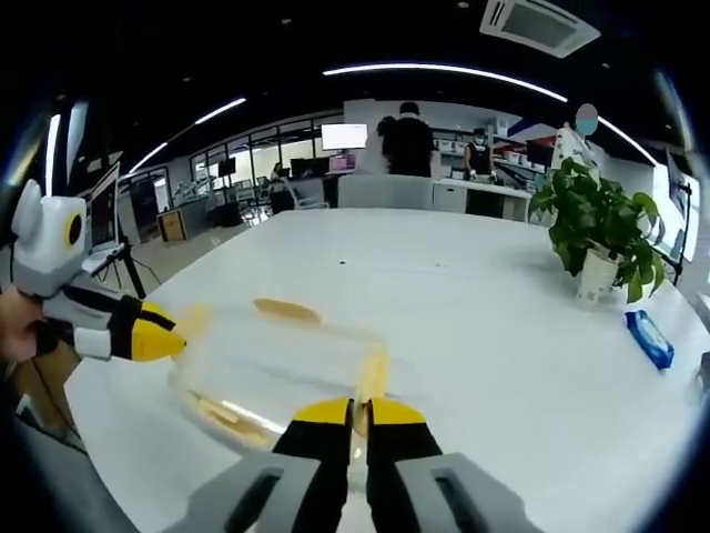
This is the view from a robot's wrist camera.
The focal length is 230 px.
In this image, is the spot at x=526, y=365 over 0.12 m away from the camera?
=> yes
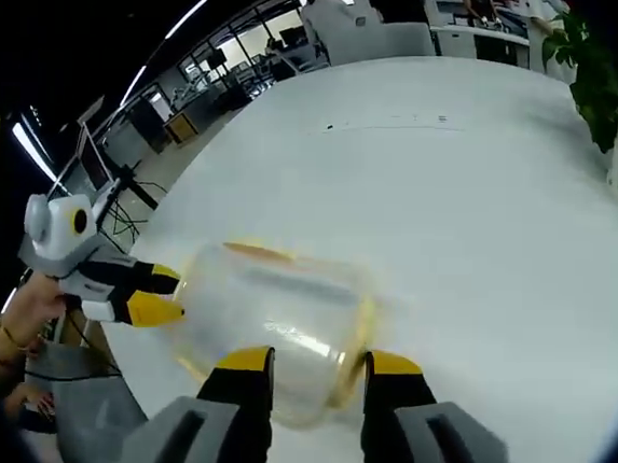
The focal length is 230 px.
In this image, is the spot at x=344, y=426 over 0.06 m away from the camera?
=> yes
